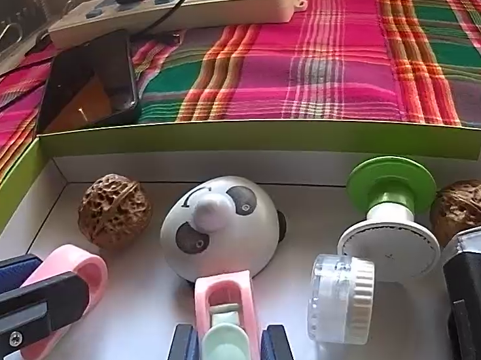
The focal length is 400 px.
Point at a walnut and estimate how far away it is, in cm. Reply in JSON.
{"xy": [114, 206], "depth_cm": 15.4}
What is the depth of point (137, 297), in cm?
15.4
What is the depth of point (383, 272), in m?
0.128
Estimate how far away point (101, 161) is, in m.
0.188
